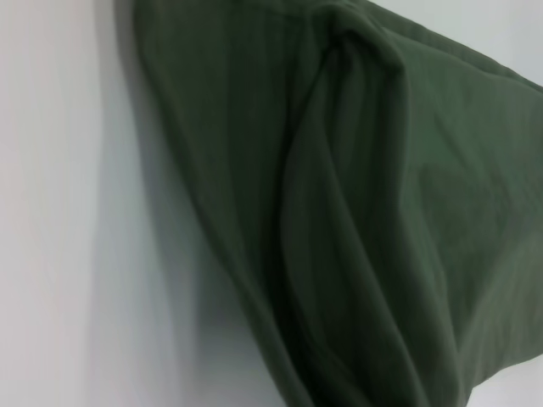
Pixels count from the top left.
I'd like the distance from the camera to the spot at (123, 256). Reply in plain English.
=> I'd estimate 17.8 centimetres.
Give the 3D distance separating the spot at (535, 30) and the spot at (78, 48). Reply in plain English.
=> About 45.9 centimetres, straight-line.
What depth does the camera see the spot at (57, 355) at? Reply in plain English.
=> It's about 16.1 centimetres away.
Is the spot at (193, 41) or the spot at (17, 67) the nearer one? Reply in plain English.
=> The spot at (17, 67) is closest.
